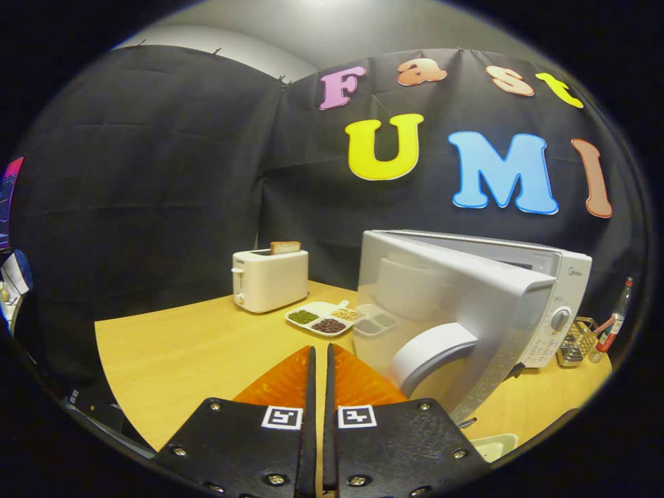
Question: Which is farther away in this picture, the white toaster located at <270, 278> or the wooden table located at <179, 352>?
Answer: the white toaster

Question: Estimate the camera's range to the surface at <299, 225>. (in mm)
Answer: 922 mm

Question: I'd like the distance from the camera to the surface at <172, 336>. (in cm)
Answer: 34.6 cm

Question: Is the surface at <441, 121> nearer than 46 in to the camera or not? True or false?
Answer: true

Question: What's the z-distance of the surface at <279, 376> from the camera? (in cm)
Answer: 9.3 cm

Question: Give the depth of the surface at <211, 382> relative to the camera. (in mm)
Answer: 243 mm

